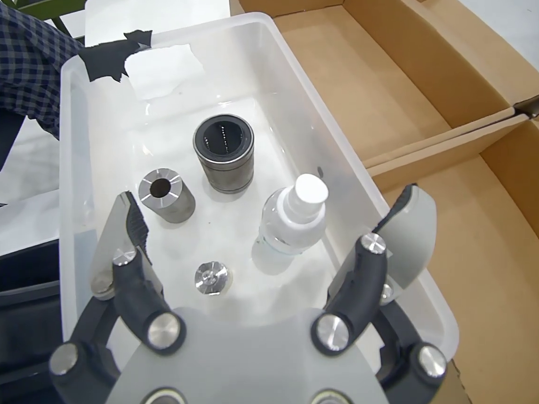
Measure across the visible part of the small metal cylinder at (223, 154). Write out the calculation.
True size ~ 4.8 cm
Opposite edges: (196, 154), (253, 154)
Size in the image = 253 - 196 = 57 px
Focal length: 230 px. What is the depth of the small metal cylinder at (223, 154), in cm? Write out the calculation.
Distance from the camera = focal length * true size / size in the image = 230 * 4.8 / 57 = 19.4 cm
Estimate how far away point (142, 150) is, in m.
0.269
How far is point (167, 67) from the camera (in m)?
0.235
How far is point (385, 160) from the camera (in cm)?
18.6
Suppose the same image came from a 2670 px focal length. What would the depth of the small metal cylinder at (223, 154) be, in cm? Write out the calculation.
Distance from the camera = focal length * true size / size in the image = 2670 * 4.8 / 57 = 224.8 cm
